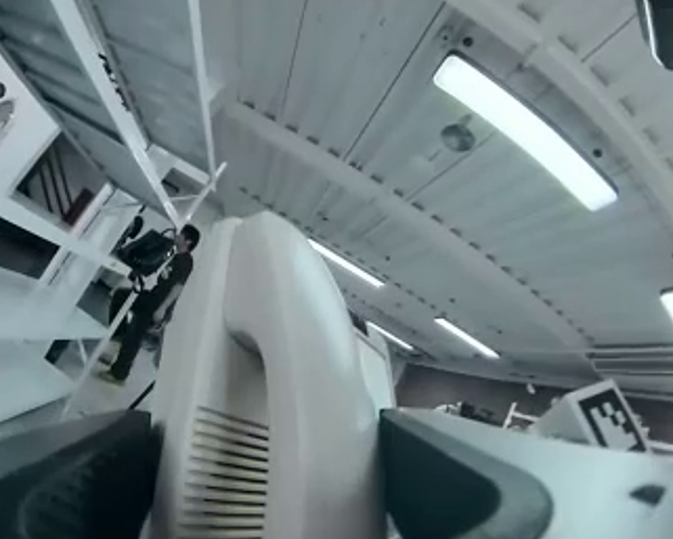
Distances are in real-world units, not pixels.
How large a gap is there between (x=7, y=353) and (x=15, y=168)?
279.4 cm

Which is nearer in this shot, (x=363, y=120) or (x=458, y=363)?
(x=363, y=120)

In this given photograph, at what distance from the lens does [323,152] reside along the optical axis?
303.8 centimetres

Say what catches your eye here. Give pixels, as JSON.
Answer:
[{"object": "handset", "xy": [248, 493]}]

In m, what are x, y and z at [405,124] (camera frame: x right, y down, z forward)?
(0.567, -1.106, 2.346)

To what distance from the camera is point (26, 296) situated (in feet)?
3.642

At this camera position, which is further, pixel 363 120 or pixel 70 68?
pixel 363 120

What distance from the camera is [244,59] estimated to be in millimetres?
2314

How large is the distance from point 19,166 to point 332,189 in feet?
12.578

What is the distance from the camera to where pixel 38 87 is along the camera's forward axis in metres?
0.827

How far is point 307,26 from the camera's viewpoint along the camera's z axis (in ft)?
6.015

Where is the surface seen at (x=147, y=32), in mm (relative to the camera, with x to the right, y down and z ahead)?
(-734, -994, 947)

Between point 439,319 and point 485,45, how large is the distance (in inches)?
155.94

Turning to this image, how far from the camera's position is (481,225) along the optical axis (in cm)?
301.0

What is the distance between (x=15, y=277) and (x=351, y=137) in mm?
2756

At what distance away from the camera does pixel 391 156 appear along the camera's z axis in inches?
108.11

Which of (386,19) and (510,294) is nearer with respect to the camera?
(386,19)

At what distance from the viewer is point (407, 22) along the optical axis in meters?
1.584
